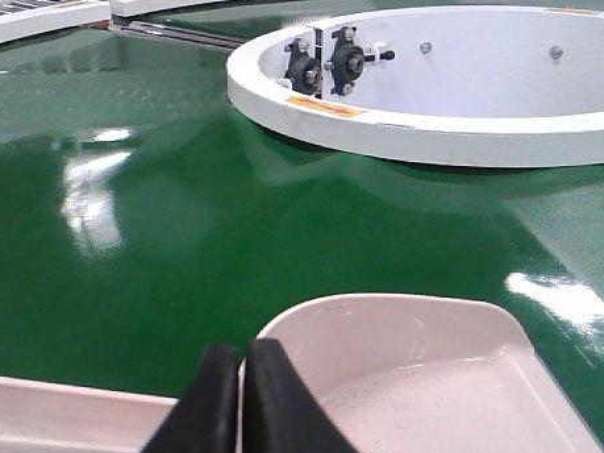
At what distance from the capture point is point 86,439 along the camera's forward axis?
26.8 centimetres

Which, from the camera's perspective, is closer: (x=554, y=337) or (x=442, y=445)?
(x=442, y=445)

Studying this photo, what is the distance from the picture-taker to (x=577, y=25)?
1.010m

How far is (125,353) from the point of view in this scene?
0.358 metres

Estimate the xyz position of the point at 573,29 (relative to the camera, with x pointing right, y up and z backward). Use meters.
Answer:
(0.402, 0.294, -1.016)

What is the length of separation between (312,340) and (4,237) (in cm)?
29.1

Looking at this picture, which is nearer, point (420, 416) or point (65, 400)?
point (65, 400)

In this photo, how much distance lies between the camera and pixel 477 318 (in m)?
0.340

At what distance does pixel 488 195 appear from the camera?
537 mm

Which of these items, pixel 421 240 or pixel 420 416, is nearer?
pixel 420 416

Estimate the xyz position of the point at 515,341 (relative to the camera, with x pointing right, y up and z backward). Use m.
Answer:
(0.110, -0.060, -0.350)

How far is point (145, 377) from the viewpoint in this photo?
1.120 ft

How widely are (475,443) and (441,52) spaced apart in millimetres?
895

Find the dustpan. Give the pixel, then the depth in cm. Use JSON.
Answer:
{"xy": [454, 422], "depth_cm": 31.1}

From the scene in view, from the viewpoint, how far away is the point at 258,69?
76.4 centimetres

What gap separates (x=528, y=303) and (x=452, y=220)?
0.372 ft

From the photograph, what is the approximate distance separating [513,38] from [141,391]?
0.925 meters

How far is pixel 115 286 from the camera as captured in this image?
1.377ft
